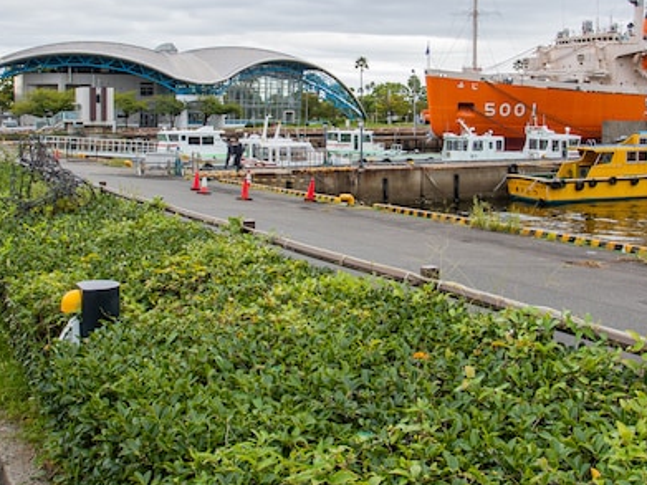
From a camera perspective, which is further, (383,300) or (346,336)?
(383,300)

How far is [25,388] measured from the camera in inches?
218

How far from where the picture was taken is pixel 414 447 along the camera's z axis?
9.57 ft

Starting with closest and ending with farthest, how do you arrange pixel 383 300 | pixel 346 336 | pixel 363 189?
1. pixel 346 336
2. pixel 383 300
3. pixel 363 189

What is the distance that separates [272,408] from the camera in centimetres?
338

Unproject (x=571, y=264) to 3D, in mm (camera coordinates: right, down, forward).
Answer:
(3246, 281, 12198)

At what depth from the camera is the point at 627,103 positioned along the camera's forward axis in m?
53.1

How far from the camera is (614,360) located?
3.97 metres

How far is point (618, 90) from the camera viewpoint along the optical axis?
53.0 metres

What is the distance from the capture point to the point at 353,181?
34396mm

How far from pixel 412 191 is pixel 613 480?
33.9 m

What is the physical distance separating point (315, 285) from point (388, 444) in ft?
8.65

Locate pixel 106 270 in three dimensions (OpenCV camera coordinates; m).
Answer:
(-1.45, 0.19, 6.25)

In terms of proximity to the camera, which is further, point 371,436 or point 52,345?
point 52,345

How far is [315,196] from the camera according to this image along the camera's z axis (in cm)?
2273

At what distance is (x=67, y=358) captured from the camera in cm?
423

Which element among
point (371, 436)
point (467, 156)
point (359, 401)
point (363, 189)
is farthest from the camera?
point (467, 156)

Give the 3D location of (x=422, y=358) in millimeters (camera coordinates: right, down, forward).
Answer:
(437, 510, 4106)

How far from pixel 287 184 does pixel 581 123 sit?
81.6 feet

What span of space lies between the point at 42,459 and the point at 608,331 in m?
2.90

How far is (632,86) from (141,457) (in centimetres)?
5531

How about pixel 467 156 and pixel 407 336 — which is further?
pixel 467 156

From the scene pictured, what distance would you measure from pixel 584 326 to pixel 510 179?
29984 millimetres
